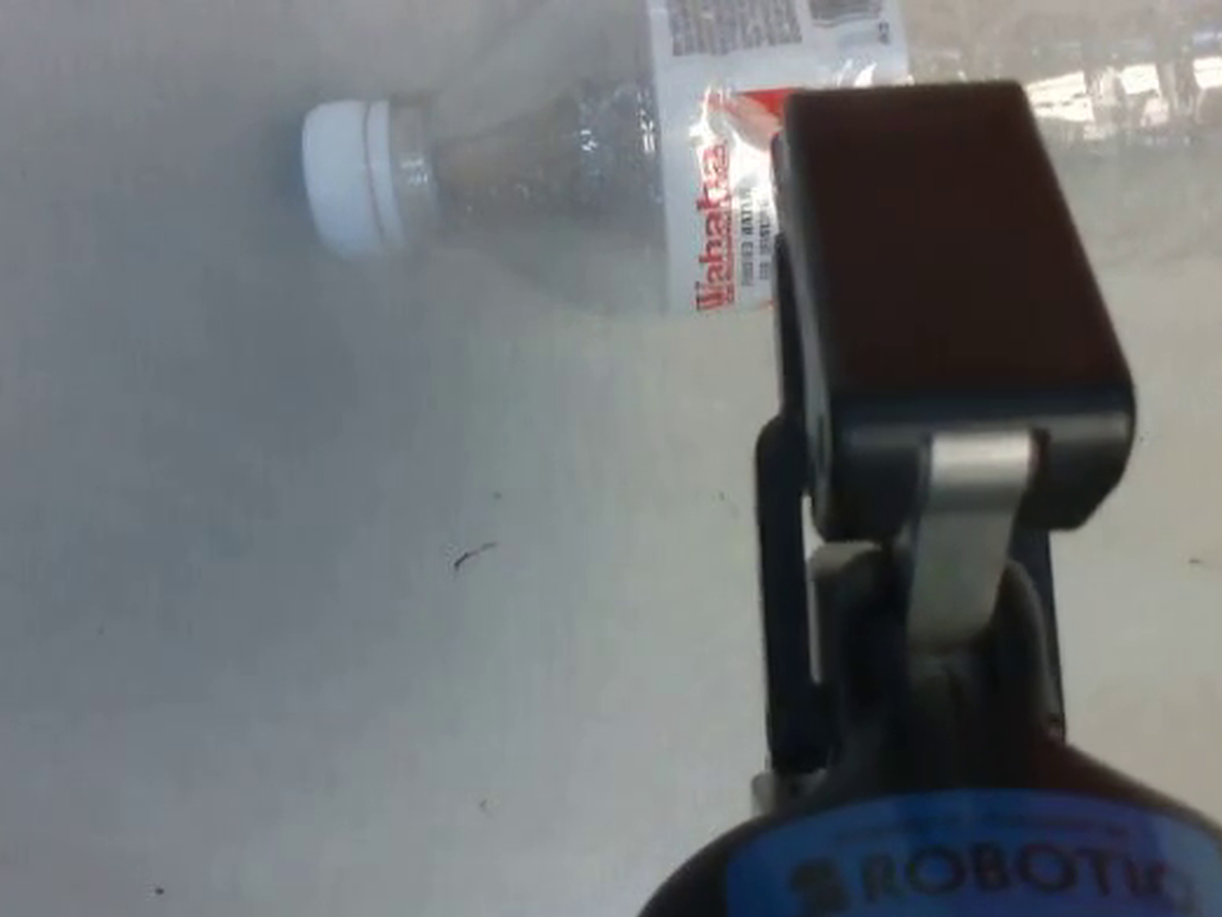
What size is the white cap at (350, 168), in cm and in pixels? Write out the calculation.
Real size ~ 3.2 cm
Endpoints: (342, 101), (362, 257)
Apparent size = sqrt((362 - 342)**2 + (257 - 101)**2) = 157 px
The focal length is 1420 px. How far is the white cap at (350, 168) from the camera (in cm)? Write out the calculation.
Distance from the camera = focal length * real size / apparent size = 1420 * 3.2 / 157 = 28.9 cm
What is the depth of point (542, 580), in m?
0.439
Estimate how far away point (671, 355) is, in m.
0.382
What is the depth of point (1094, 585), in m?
0.457
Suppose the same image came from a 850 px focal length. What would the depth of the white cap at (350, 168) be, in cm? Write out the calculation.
Distance from the camera = focal length * real size / apparent size = 850 * 3.2 / 157 = 17.3 cm
